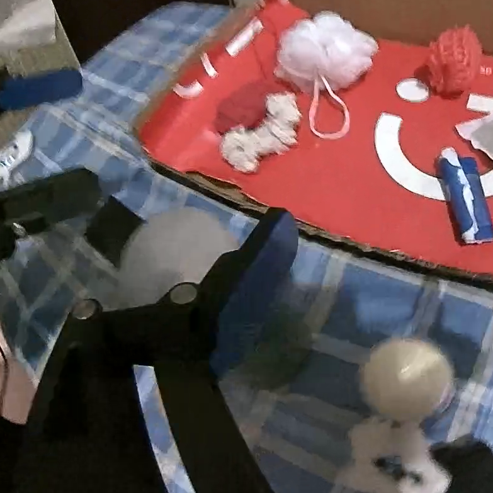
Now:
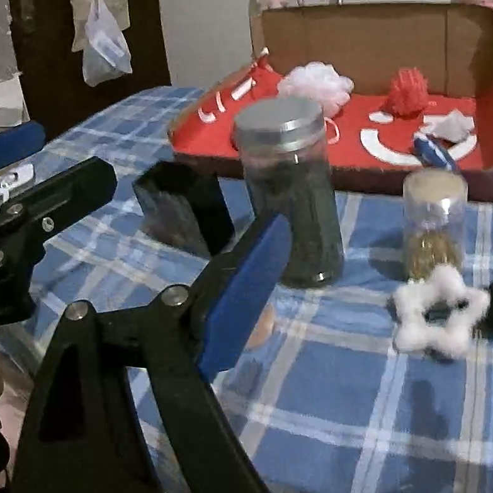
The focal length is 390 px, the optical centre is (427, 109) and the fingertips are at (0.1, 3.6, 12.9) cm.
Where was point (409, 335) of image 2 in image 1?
[354, 485]
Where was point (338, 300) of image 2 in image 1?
[293, 408]
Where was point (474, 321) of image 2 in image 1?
out of view
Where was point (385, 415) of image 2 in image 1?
out of view
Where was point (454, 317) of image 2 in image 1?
[404, 488]
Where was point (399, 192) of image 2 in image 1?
[396, 263]
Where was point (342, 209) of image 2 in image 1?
[320, 275]
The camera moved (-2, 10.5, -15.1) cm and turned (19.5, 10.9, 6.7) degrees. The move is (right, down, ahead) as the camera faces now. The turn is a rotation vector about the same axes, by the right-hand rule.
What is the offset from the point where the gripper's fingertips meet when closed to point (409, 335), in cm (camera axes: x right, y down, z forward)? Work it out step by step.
In image 1: (354, 485)
Lens distortion: too large to triangulate
Estimated depth: about 20.1 cm
Right of the camera: about -1.1 cm
Down from the camera: about 13.3 cm
From the fingertips = (right, down, depth) - fingertips = (-1.1, 13.3, 20.1) - (0.1, 3.6, 12.9) = (-1.2, 9.7, 7.2) cm
Between the fingers? no
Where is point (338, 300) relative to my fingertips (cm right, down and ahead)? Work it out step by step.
In image 1: (293, 408)
Lens distortion: too large to triangulate
Estimated depth: about 23.8 cm
Right of the camera: about -6.1 cm
Down from the camera: about 13.0 cm
From the fingertips = (right, down, depth) - fingertips = (-6.1, 13.0, 23.8) - (0.1, 3.6, 12.9) = (-6.2, 9.4, 10.9) cm
Between the fingers? no
